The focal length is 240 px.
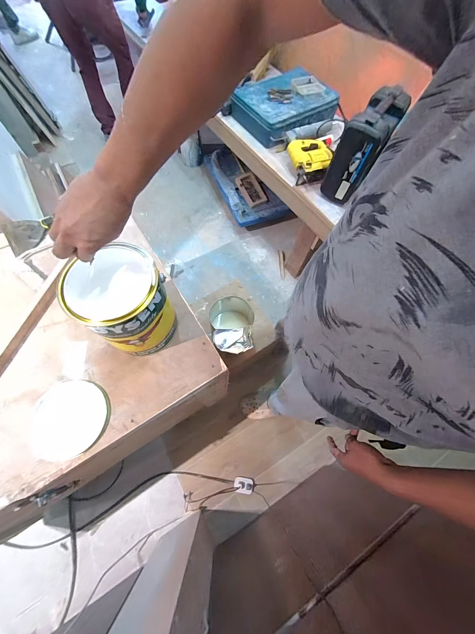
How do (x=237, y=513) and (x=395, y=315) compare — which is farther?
(x=237, y=513)

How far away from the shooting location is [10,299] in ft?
1.968

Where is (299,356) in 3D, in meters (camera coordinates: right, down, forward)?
(0.093, 0.059, 0.368)

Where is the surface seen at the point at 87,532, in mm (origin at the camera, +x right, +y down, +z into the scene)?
(-614, 883, 995)

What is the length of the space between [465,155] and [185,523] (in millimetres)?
1301

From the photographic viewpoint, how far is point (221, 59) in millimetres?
232

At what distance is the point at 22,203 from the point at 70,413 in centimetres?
105.5

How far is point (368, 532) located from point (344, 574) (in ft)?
0.806

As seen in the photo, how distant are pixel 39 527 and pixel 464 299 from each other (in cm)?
153.9

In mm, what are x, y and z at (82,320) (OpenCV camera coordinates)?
(-247, 5, 388)

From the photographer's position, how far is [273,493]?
109.2 centimetres

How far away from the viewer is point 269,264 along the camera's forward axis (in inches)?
63.49

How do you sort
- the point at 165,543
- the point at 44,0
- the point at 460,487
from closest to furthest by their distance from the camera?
the point at 460,487, the point at 165,543, the point at 44,0

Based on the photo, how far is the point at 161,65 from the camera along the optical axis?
225mm

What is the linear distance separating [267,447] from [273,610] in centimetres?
63.0

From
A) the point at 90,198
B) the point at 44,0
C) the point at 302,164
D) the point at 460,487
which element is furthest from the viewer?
the point at 44,0

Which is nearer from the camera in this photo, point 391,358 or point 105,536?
point 391,358

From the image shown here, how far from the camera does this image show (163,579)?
0.694 metres

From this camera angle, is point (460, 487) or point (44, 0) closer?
point (460, 487)

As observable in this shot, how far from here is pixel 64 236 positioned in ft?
1.050

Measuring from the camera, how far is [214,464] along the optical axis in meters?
1.127

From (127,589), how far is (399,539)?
2.926ft

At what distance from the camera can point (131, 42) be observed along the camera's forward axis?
65.67 inches
